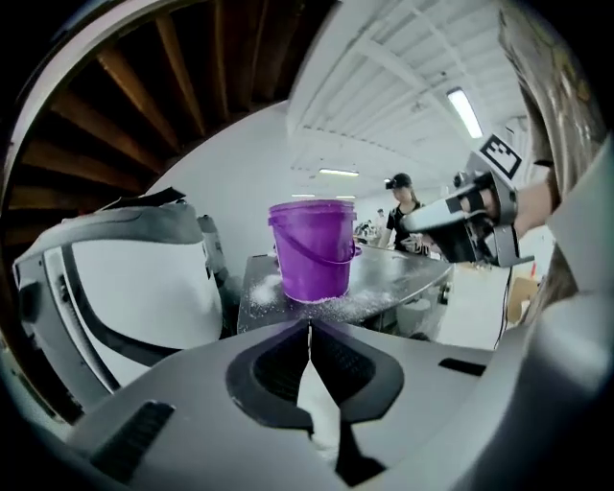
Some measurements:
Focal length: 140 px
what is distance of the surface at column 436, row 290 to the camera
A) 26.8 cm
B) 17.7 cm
A
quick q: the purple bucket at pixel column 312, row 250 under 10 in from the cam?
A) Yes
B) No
A
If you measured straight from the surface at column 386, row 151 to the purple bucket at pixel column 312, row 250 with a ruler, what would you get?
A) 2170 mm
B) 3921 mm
B
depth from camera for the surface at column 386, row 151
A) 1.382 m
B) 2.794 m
B
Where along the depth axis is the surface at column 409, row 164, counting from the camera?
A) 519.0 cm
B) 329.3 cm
B
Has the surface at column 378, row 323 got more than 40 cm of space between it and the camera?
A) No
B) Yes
A
